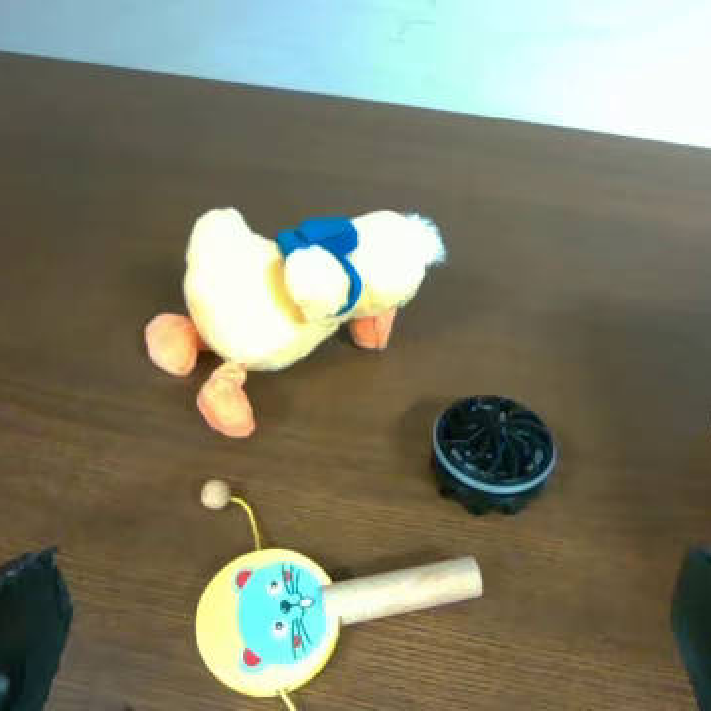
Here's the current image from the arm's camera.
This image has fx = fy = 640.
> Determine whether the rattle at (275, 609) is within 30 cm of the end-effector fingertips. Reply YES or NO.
YES
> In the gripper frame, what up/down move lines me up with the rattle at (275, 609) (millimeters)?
Down: 104 mm
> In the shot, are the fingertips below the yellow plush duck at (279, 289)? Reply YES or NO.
YES
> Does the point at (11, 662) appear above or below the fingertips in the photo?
Below
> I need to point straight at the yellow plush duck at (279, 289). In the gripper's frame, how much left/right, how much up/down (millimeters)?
Left: 42 mm, down: 25 mm
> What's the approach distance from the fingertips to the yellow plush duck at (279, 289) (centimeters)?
About 19.4 cm
